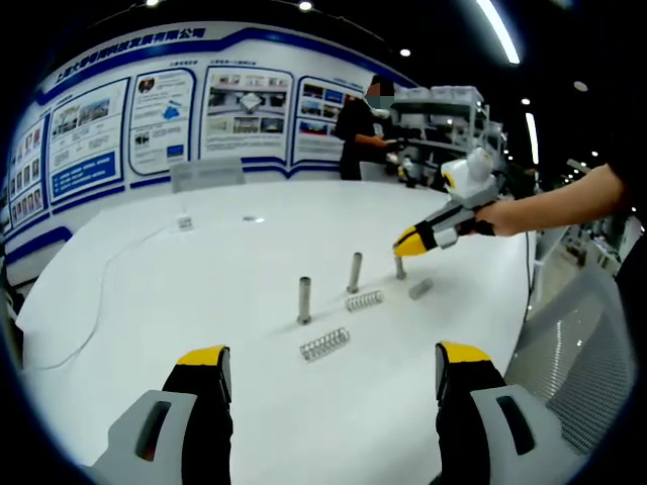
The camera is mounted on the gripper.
Q: Depth difference? the surface at (292, 100) vs. the surface at (363, 324). [meters] Round it.
A: about 1.7 m
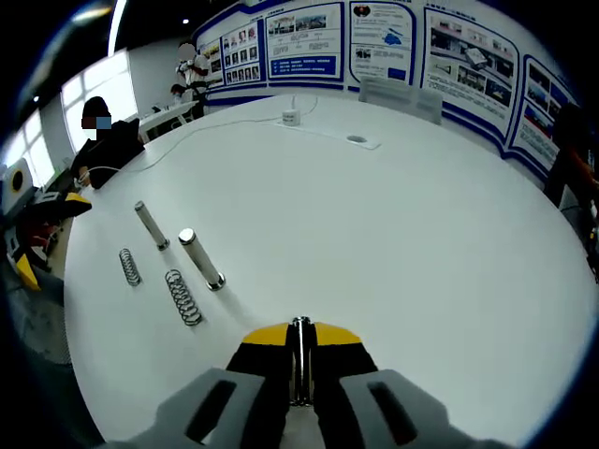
Q: Depth difference? the surface at (335, 69) vs. the surface at (460, 253). [meters] Round it.
A: about 1.4 m
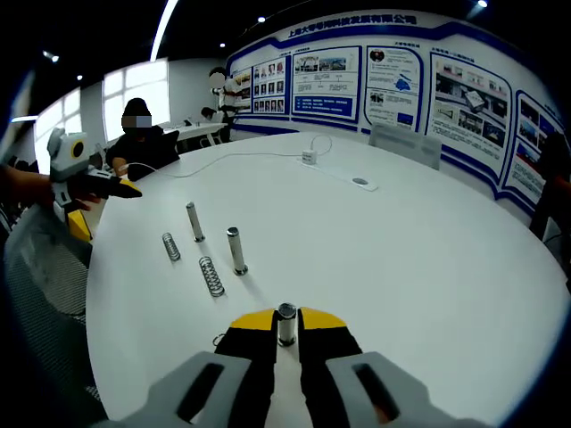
Q: Depth difference? the surface at (279, 67) vs. the surface at (346, 242). [meters] Round it.
A: about 2.1 m
